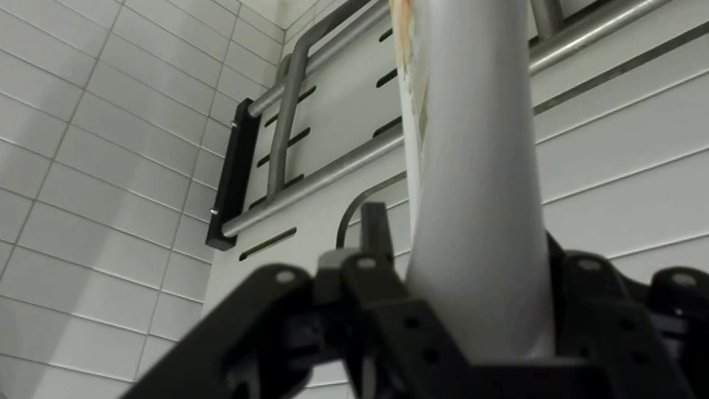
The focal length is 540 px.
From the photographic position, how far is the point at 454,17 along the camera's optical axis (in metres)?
0.14

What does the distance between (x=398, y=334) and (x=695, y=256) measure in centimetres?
41.7

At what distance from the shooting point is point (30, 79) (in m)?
0.92

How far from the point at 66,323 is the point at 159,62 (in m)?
0.56

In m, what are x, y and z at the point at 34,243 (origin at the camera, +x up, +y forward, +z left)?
(-0.067, 0.823, 0.485)

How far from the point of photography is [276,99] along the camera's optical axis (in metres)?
1.04

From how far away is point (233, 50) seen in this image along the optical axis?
128.8cm

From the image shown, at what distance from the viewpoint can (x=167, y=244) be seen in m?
0.96

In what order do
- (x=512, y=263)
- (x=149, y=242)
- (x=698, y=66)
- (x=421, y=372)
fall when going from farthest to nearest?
(x=149, y=242) > (x=698, y=66) > (x=512, y=263) > (x=421, y=372)

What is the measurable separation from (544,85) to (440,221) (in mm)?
445

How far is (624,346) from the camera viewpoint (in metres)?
0.09

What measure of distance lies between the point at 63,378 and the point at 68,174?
0.33 metres

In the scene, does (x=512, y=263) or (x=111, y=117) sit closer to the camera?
(x=512, y=263)

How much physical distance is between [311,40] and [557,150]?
0.55m

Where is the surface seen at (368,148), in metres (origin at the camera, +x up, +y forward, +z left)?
(0.065, 0.694, -0.018)

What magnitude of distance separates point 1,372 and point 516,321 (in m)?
0.82

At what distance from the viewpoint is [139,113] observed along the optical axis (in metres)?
1.04

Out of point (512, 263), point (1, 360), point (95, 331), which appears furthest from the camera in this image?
point (95, 331)

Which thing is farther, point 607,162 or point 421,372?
point 607,162

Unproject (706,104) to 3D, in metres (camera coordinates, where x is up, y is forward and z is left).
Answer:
(0.081, 0.461, -0.298)

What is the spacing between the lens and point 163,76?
1111mm

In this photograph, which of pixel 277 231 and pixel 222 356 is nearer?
pixel 222 356

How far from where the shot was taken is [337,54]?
3.042 feet
